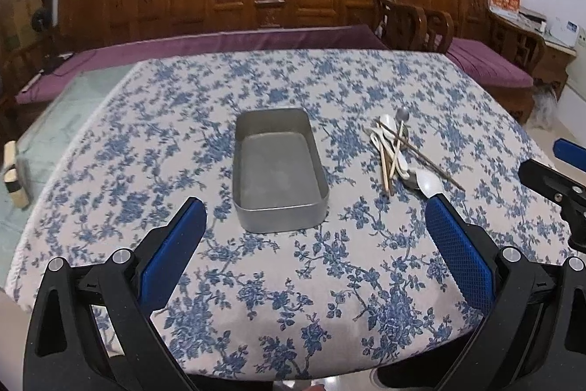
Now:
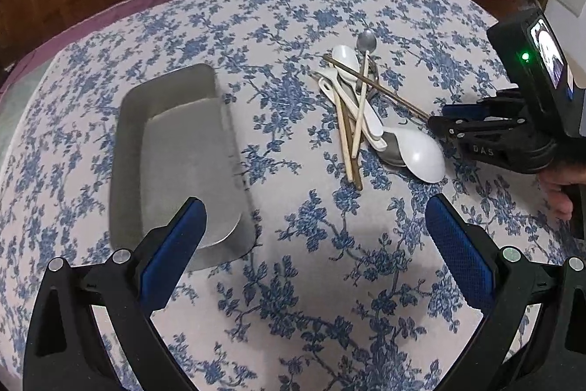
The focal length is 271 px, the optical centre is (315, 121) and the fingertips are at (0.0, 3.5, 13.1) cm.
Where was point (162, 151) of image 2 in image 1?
[257, 159]
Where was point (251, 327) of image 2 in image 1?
[315, 269]
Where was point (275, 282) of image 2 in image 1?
[334, 243]
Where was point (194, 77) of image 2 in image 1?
[288, 116]
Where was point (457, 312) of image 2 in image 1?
[445, 279]
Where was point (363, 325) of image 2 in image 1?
[386, 276]
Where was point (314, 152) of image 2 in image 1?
[364, 176]
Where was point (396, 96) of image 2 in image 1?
[418, 152]
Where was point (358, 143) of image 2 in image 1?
[392, 174]
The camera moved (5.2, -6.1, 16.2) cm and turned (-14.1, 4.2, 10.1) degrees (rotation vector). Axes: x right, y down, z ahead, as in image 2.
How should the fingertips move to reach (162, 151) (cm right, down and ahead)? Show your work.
Match in image 1: (257, 159)
Lens distortion: too large to triangulate
Estimated depth ~ 27.3 cm
Right of the camera ~ -17.5 cm
Down from the camera ~ 3.4 cm
Offset = (right, down, depth) - fingertips = (-17.5, 3.4, 27.3) - (0.0, 3.5, 13.1) = (-17.5, -0.1, 14.2) cm
Between the fingers? no
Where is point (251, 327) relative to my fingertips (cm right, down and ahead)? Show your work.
Match in image 1: (315, 269)
Lens distortion: too large to triangulate
Estimated depth ~ 16.4 cm
Right of the camera ~ -5.1 cm
Down from the camera ~ 16.2 cm
Offset = (right, down, depth) - fingertips = (-5.1, 16.2, 16.4) - (0.0, 3.5, 13.1) = (-5.1, 12.7, 3.3) cm
Between the fingers? no
